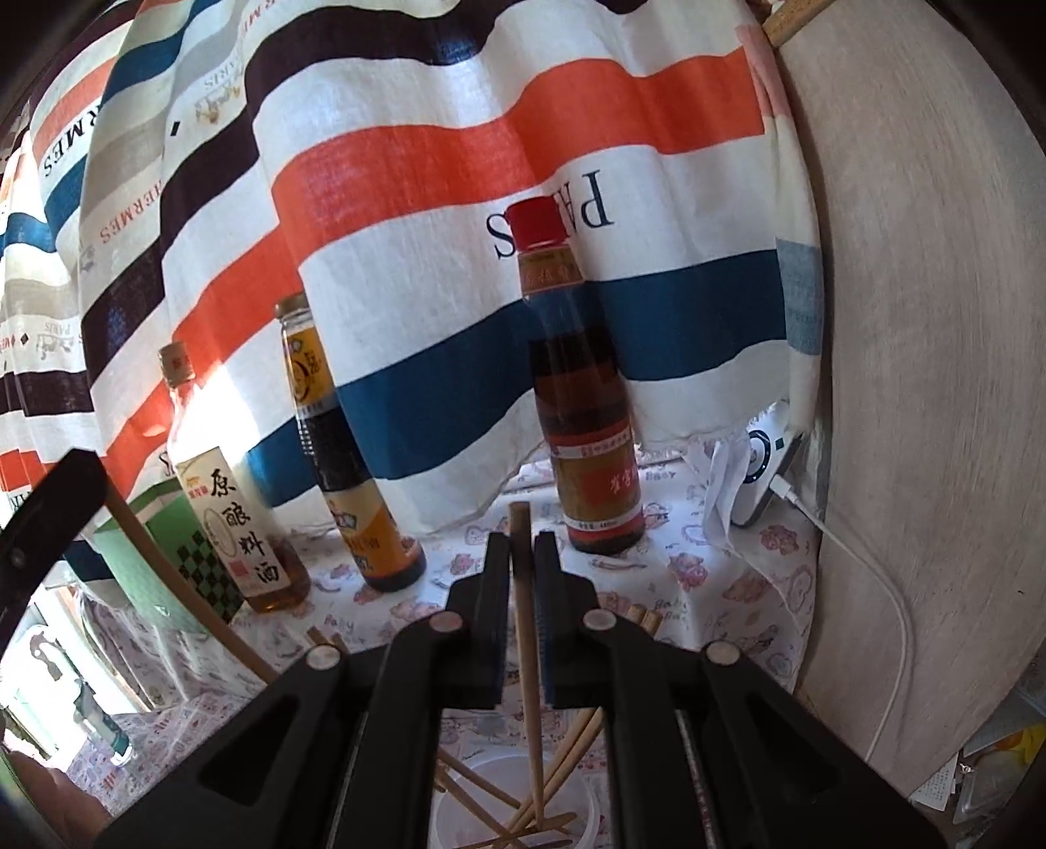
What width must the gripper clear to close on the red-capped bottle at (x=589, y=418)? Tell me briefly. Somewhere near 5.7 centimeters.
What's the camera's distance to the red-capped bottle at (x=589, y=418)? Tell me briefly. The depth is 25.7 centimeters.
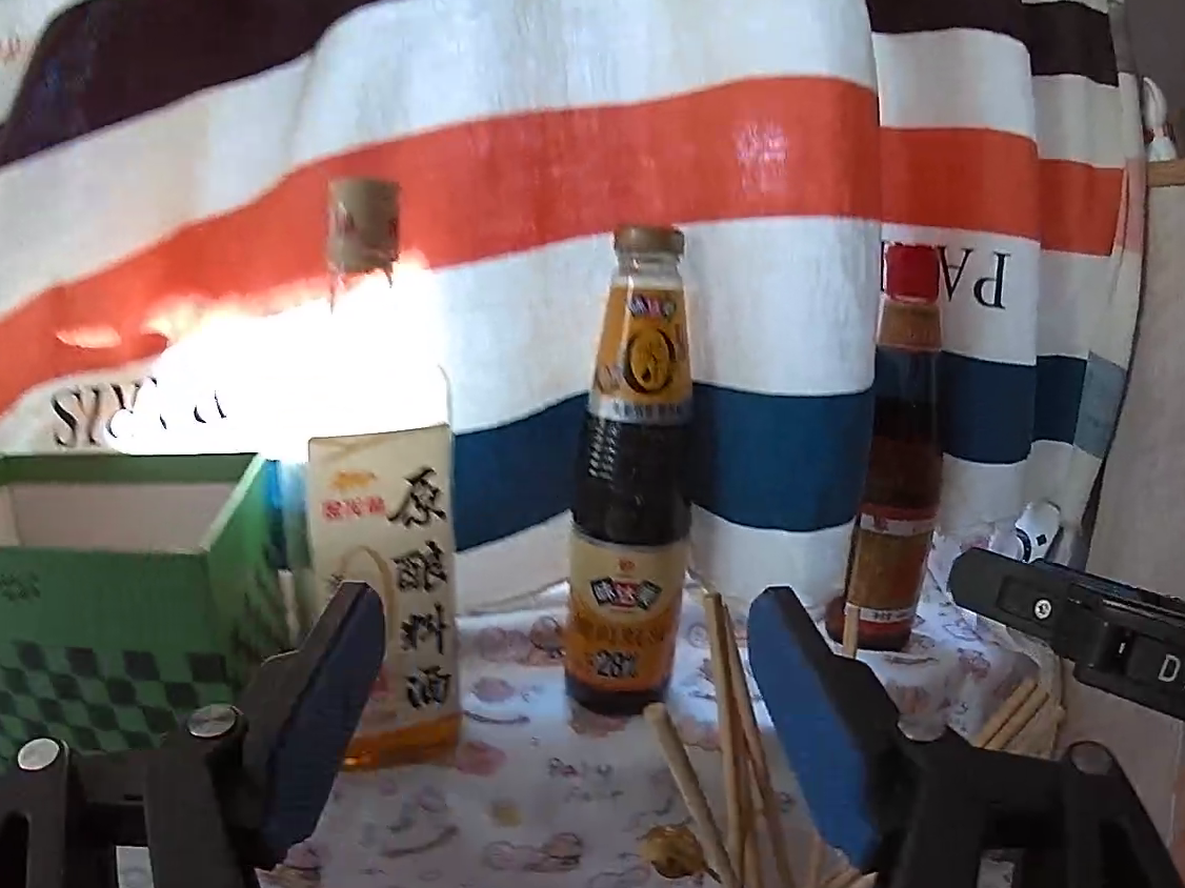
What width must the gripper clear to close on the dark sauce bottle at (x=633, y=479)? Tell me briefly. Somewhere near 5.1 centimeters.
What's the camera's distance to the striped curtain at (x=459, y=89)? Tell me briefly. The depth is 25.3 centimeters.
